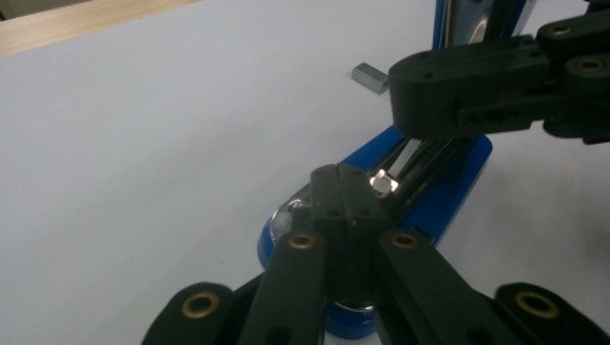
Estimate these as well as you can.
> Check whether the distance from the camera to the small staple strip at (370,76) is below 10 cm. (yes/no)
no
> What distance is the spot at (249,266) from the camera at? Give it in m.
0.125 m
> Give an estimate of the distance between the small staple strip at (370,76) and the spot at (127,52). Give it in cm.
16.5 cm
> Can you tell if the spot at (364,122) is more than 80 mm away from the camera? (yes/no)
yes
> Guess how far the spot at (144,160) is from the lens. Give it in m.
0.154 m
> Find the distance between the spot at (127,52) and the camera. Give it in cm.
21.1 cm
